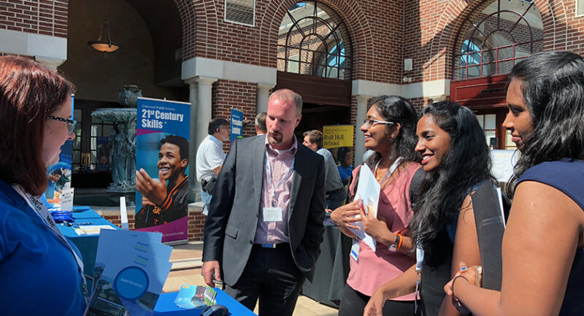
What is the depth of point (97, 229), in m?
3.533
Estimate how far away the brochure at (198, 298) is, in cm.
182.5
